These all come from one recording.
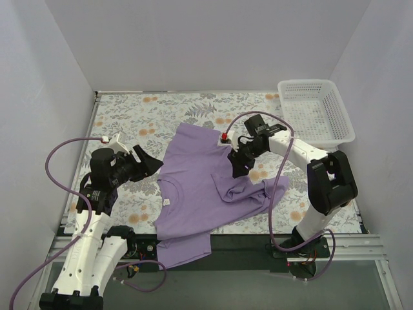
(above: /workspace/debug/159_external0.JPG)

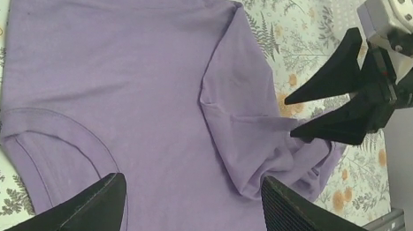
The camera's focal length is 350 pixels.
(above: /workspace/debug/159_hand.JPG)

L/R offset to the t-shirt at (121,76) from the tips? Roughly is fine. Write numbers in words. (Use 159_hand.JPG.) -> Seventy-four millimetres left
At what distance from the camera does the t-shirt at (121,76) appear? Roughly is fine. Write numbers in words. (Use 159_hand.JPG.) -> Three hundred fifty-seven millimetres
